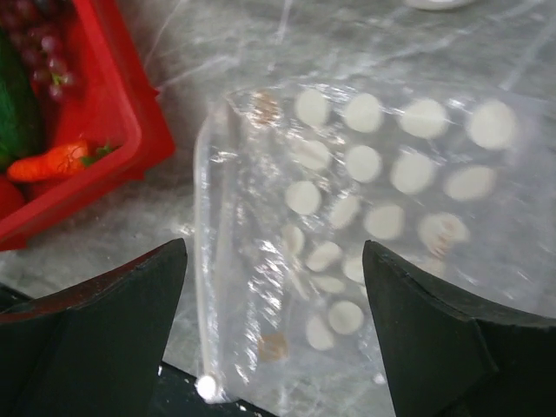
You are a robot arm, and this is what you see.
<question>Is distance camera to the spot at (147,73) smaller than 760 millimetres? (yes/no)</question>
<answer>Yes</answer>
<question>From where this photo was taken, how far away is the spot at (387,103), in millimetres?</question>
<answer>233 millimetres</answer>
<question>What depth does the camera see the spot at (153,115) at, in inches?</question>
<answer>12.4 inches</answer>
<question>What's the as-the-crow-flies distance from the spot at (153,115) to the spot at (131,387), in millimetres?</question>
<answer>265 millimetres</answer>
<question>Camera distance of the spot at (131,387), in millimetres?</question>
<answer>101 millimetres</answer>
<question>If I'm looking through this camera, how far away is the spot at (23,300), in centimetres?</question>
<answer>40.0 centimetres</answer>
